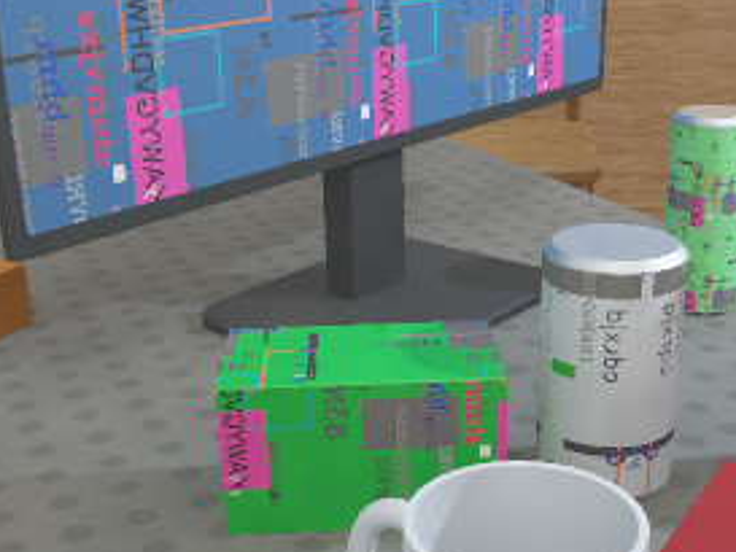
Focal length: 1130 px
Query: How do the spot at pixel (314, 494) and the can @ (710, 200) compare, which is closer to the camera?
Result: spot at pixel (314, 494)
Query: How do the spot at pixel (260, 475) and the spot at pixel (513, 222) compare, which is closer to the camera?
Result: spot at pixel (260, 475)
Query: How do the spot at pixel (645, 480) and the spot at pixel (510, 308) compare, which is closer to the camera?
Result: spot at pixel (645, 480)
